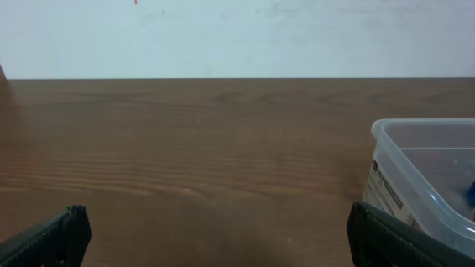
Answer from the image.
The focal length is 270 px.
Ignoring left-right and up-down, how far ahead of the fingers along the gripper's axis is the container seen at 425,164? Report lengths in cm.
Answer:
17.1 cm
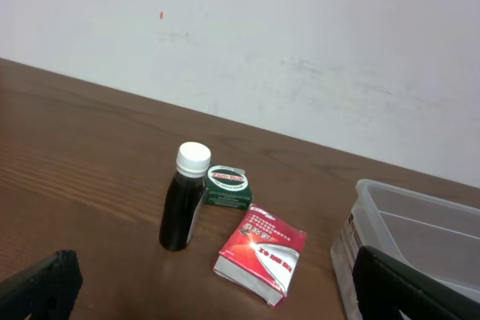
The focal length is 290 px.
Ignoring left-right and up-down, how far ahead of the fingers along the gripper's axis is the bottle seen at 183,201? Report lengths in cm.
Answer:
15.2 cm
